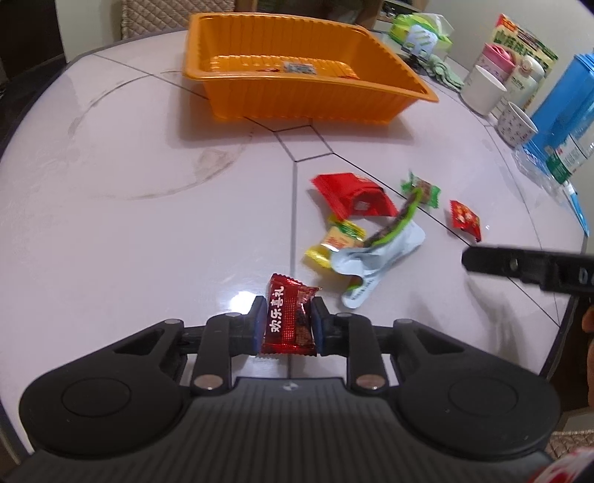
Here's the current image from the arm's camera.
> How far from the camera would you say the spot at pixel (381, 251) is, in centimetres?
19.4 cm.
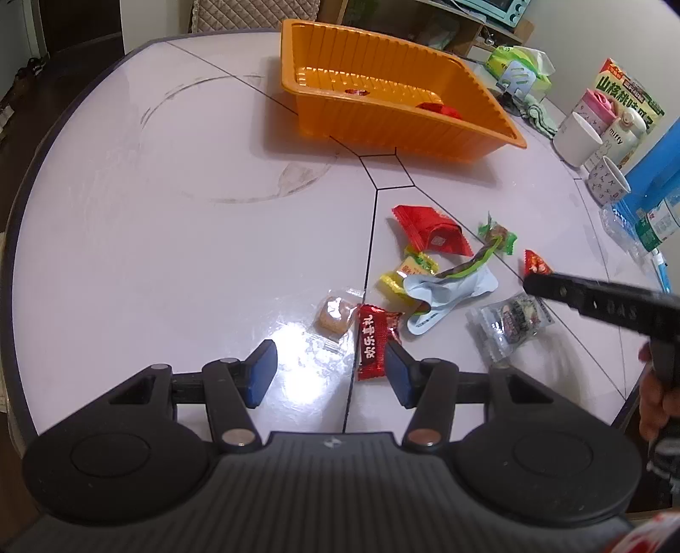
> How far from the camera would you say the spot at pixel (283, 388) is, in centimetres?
18.9 cm.
